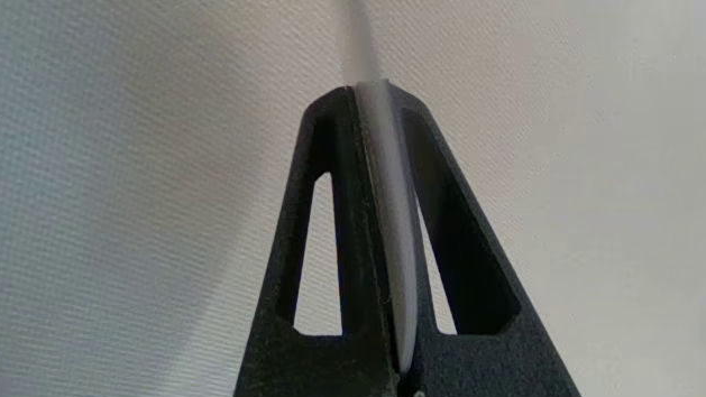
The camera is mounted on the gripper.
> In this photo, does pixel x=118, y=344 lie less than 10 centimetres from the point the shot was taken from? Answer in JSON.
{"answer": false}
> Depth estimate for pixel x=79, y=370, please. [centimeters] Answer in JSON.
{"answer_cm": 16.4}
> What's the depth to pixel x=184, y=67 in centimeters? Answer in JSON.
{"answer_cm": 14.9}
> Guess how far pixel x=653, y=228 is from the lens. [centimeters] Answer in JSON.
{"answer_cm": 42.2}
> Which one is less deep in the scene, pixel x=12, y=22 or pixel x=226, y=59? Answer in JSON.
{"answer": "pixel x=12, y=22"}
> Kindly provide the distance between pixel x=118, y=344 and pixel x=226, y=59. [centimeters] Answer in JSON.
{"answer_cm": 7.1}
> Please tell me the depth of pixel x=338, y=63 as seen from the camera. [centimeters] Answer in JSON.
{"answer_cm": 18.1}
